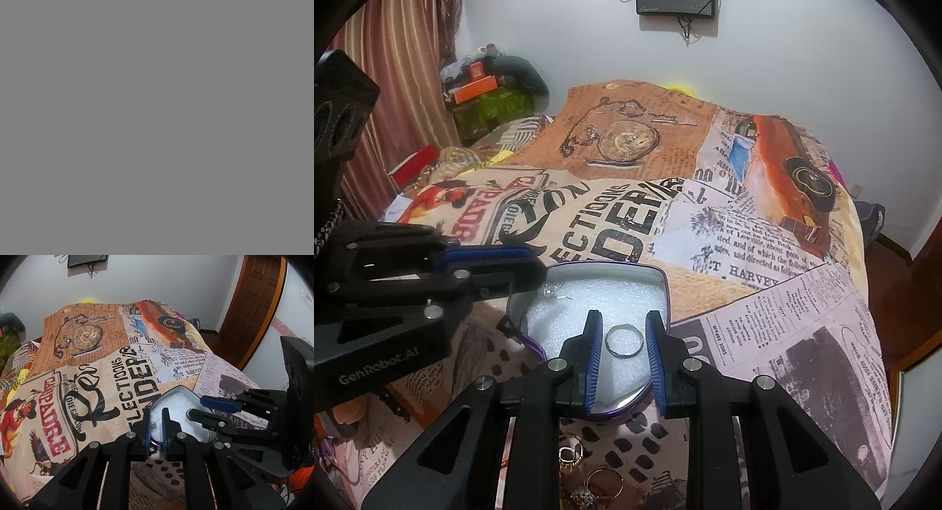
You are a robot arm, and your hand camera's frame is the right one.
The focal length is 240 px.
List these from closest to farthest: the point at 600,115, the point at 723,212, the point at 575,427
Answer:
the point at 575,427
the point at 723,212
the point at 600,115

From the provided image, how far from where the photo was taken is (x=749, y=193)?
35.6 cm

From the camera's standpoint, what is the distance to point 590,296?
0.151 m

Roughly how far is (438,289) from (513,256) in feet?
0.165

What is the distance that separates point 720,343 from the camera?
0.491ft

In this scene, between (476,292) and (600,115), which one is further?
(600,115)

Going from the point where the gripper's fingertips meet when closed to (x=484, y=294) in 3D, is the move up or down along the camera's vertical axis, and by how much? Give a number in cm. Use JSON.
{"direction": "up", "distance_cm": 2.2}

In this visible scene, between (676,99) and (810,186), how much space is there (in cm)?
43.1

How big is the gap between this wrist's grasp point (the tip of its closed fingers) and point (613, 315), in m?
0.015

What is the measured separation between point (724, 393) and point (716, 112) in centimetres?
74.9

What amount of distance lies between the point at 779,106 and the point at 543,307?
1.405 m

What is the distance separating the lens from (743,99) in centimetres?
94.4

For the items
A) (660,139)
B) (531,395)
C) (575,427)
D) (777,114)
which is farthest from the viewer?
(777,114)

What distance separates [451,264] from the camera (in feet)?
0.301

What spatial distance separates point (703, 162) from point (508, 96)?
58.30 inches

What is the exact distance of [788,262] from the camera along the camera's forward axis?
0.615ft

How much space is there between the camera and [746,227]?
0.709 ft

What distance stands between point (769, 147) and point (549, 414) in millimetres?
653

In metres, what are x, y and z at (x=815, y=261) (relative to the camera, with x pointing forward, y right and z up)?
(0.188, 0.200, -0.002)

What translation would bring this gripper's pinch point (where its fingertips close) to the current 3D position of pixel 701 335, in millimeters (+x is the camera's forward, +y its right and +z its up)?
(26, 56, -16)

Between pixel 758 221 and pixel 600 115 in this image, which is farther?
pixel 600 115

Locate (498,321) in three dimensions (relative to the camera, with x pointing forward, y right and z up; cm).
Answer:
(15.5, -8.7, -4.4)

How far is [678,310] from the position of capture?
0.169 meters

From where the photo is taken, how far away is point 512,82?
1135 millimetres

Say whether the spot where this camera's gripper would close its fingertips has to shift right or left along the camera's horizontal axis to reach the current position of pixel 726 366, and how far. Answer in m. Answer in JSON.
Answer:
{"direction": "right", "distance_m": 0.069}

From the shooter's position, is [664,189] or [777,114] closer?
[664,189]

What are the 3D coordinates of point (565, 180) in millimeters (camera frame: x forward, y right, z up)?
(406, -97, 140)
